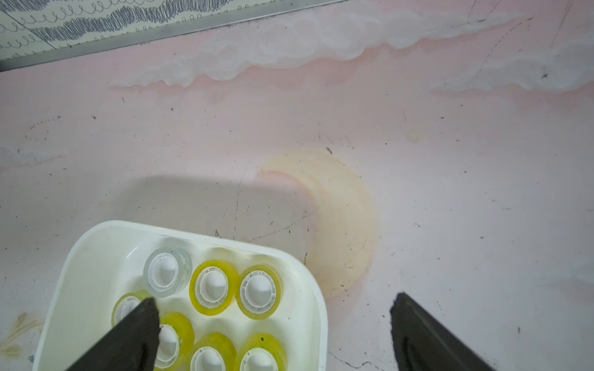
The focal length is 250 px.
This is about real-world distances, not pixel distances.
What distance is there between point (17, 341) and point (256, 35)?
1.530ft

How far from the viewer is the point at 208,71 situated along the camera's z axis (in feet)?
1.070

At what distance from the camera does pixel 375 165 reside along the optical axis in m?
0.284

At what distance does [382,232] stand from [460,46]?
22.9 centimetres

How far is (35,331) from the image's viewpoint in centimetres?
27.3

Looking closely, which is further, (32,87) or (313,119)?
(32,87)

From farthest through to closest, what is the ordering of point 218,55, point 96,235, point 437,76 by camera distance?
point 218,55 → point 437,76 → point 96,235

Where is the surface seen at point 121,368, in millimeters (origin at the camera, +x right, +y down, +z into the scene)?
(-52, 51, 71)

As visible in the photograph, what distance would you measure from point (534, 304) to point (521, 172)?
4.54 inches

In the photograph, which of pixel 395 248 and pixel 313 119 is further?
pixel 313 119

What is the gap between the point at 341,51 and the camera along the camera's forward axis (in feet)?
1.036

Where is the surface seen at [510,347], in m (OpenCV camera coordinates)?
(0.185, 0.132, 0.246)

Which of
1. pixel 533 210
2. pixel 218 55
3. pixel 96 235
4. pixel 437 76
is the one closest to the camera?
pixel 96 235

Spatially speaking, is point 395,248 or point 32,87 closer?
point 395,248

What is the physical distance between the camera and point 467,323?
0.823 ft

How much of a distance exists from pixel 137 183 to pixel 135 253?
0.269 ft

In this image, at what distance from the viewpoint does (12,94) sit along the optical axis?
1.135ft

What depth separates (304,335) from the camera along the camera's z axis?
0.255 m

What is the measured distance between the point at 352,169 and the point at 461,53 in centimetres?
18.6

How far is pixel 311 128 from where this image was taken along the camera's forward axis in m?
0.298

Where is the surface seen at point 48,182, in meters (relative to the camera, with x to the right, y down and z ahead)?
(-0.347, -0.003, 0.310)

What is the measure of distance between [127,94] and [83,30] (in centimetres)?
16.2

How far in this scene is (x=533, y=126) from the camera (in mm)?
282
